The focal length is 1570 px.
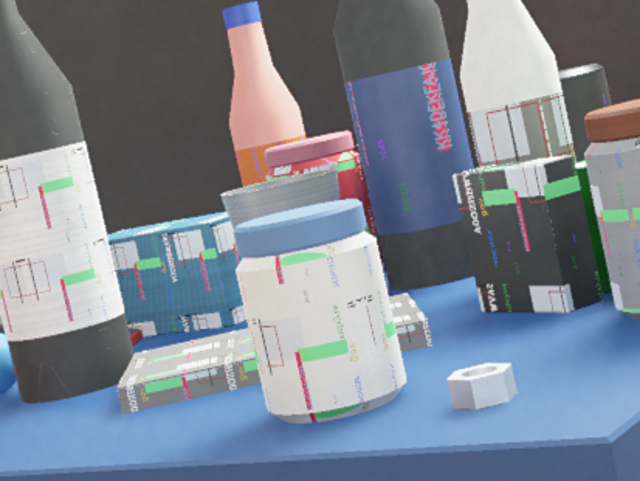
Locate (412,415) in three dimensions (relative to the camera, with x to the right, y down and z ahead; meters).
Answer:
(0.041, 0.078, 0.701)

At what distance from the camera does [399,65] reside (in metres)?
1.071

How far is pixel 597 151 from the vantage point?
0.795 metres

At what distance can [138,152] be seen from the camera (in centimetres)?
177.1

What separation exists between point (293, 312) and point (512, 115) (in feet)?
1.004

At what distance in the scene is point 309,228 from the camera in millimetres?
715

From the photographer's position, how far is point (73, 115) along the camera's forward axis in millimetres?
964

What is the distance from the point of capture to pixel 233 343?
0.927 meters

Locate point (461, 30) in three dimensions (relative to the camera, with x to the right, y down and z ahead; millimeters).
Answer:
(137, -204, 1527)

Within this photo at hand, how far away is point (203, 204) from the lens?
1736 mm

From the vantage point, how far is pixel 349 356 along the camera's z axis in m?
0.720

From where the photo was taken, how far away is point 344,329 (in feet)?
2.358

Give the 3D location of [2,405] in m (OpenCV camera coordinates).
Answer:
(-0.200, 0.104, 0.979)
